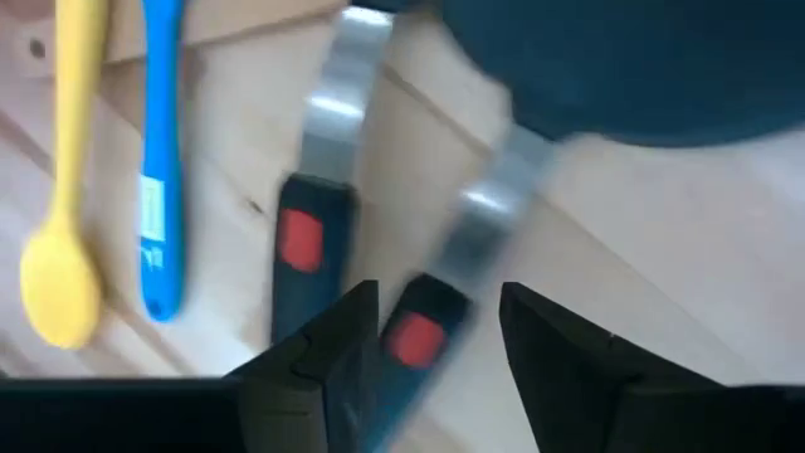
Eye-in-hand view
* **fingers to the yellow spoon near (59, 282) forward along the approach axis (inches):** 3.0
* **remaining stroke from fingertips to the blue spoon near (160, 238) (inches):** 2.5
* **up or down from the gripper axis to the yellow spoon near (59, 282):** down
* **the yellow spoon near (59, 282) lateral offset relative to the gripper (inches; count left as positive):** 7.0
